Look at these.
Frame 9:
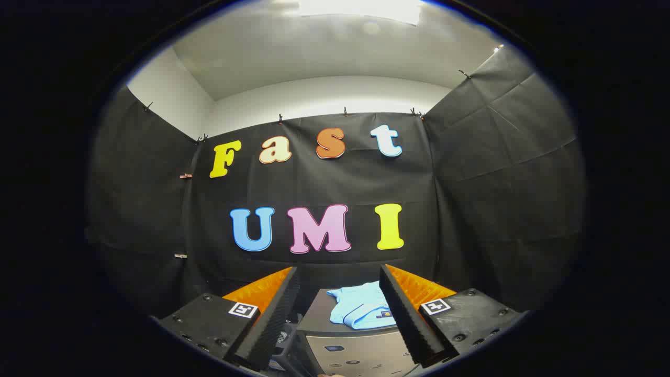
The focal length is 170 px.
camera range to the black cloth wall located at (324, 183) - 1040 millimeters
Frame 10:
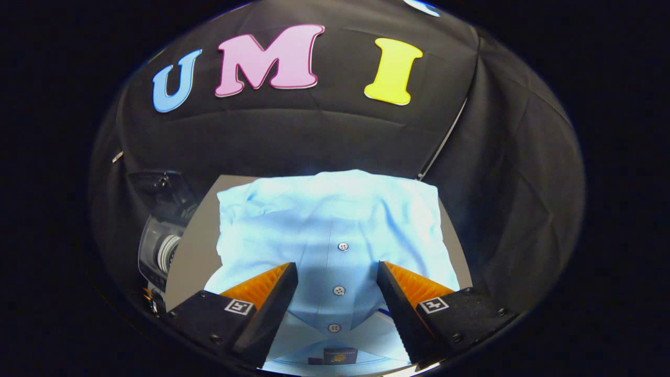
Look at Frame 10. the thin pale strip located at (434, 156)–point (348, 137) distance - 405 millimeters
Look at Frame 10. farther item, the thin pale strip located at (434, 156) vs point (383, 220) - the thin pale strip located at (434, 156)
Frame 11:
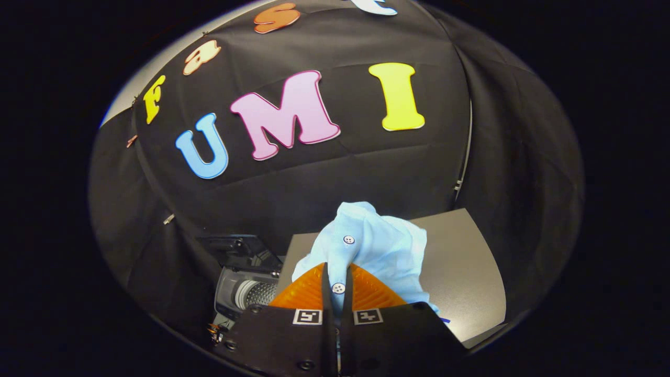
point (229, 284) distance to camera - 527 millimeters
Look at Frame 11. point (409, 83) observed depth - 435 millimeters
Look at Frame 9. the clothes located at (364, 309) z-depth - 332 millimeters
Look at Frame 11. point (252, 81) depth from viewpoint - 421 millimeters
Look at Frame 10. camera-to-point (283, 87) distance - 410 millimeters
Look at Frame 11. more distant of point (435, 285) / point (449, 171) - point (449, 171)
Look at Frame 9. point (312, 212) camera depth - 988 millimeters
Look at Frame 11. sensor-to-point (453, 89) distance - 418 millimeters
